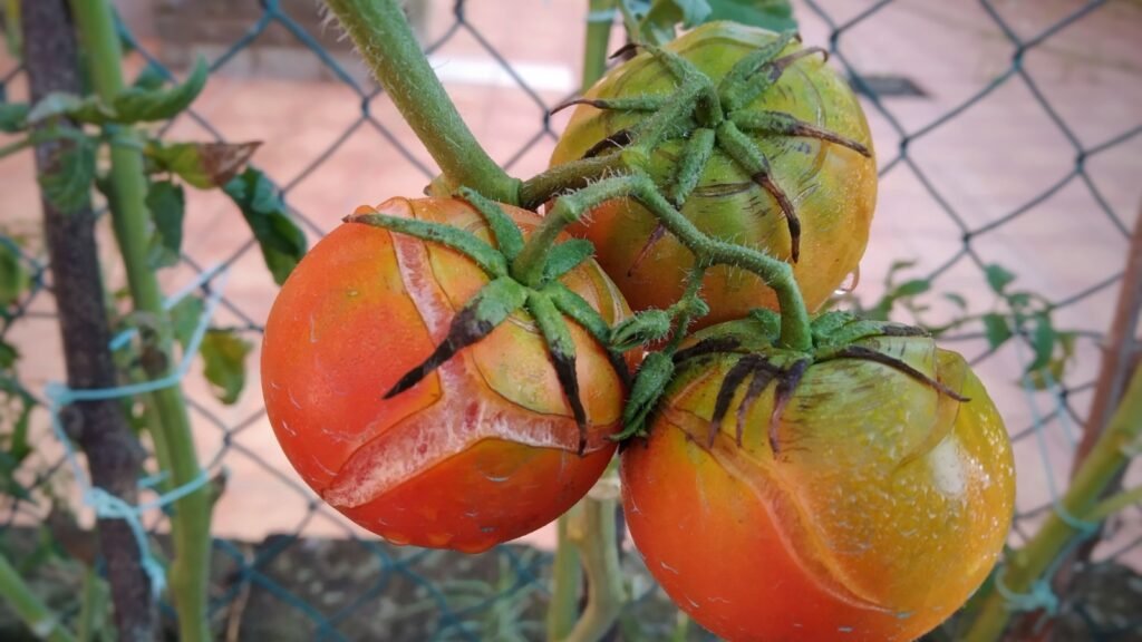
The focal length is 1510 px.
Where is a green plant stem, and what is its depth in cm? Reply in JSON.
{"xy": [683, 234], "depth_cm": 26.5}
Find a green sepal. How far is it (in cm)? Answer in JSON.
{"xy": [439, 237], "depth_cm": 26.0}
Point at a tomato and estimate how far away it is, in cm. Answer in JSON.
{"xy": [820, 495], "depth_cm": 25.9}
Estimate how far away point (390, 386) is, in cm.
25.2
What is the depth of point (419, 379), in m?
0.249
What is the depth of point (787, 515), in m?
0.259
